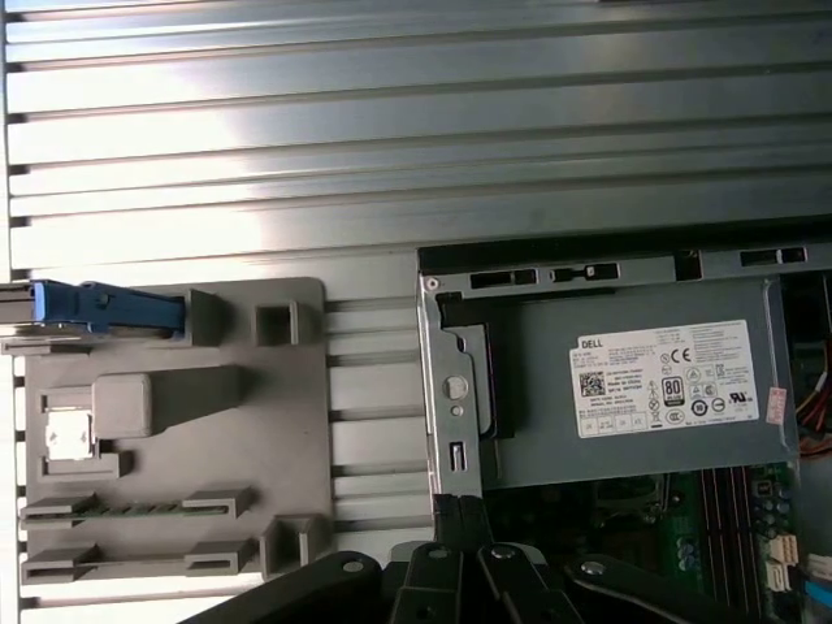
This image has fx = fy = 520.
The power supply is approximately 8 cm in width.
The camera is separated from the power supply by 22 cm.
